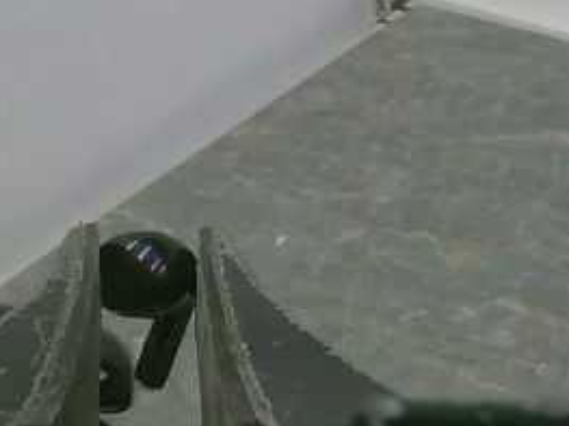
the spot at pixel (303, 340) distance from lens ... 9.8 cm
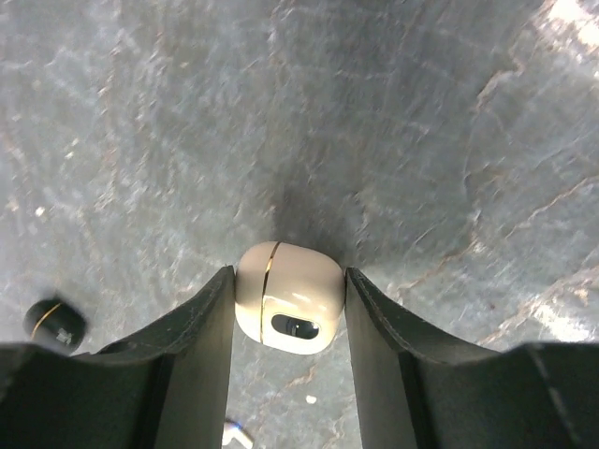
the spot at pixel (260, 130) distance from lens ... 13.7 cm
